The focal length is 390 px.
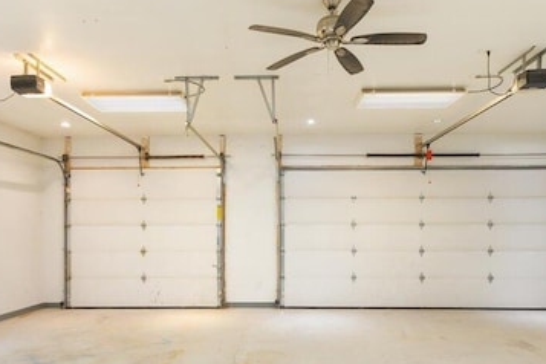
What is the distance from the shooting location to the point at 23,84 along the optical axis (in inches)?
153

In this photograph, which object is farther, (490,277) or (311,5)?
(490,277)

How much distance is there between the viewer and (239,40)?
3.68 metres

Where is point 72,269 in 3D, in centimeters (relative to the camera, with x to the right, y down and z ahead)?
(-368, 165, 705)

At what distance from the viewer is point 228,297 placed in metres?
6.94

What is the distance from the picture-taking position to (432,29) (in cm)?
352

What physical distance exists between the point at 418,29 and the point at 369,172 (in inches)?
150

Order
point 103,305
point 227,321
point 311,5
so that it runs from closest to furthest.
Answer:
point 311,5
point 227,321
point 103,305

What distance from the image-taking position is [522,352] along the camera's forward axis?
4.28m

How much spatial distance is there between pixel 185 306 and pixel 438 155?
5.29 meters

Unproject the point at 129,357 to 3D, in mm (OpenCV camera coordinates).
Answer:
(-1605, 1967, 4167)

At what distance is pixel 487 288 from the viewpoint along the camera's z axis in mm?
6780

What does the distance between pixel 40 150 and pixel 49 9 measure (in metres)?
4.88

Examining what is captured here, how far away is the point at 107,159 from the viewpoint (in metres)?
7.31

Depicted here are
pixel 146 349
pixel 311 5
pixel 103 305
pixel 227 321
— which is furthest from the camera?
pixel 103 305

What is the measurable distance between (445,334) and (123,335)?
4.36 m

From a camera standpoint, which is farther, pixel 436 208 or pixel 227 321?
pixel 436 208

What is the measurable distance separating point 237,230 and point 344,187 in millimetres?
2086

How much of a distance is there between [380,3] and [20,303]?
6.96 metres

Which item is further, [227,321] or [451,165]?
[451,165]

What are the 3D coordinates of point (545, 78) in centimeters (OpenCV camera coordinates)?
(247, -91, 371)

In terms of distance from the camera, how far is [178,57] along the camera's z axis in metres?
4.05

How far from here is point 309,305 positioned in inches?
270
